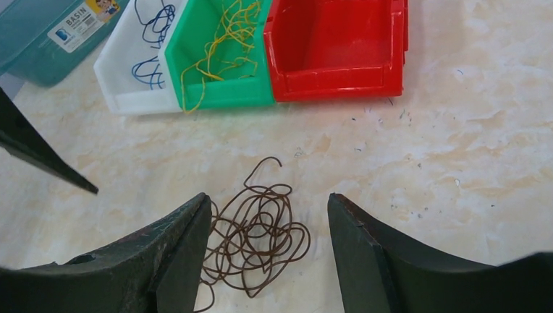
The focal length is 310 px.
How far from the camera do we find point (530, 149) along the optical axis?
0.231 meters

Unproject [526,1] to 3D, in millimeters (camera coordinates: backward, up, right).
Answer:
(-288, 145, 235)

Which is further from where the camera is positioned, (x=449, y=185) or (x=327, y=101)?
(x=327, y=101)

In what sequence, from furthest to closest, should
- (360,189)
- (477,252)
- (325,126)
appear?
(325,126) > (360,189) > (477,252)

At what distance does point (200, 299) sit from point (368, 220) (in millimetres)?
229

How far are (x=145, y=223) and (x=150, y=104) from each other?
0.144 metres

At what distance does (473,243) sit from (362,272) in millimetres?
173

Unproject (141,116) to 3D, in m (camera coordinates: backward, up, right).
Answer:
(-0.441, 0.056, -0.190)

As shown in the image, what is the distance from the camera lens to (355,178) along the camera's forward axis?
0.276 m

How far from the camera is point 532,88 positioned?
9.86 inches

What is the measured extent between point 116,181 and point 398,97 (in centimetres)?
34.9

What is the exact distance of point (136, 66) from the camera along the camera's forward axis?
0.436m

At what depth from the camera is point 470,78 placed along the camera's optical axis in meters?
0.275

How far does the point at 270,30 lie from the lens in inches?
11.25

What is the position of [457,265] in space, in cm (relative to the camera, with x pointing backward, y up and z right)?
(-6.4, -2.3, 3.8)

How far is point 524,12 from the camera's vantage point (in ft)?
0.930

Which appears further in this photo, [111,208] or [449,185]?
[111,208]

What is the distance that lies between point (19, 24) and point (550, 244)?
92.2 centimetres

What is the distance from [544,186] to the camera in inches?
8.55

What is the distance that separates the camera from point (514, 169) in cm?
22.9

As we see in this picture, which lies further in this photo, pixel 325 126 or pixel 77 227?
pixel 77 227

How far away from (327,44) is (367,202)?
19.5 cm

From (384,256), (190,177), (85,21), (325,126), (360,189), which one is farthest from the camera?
(85,21)
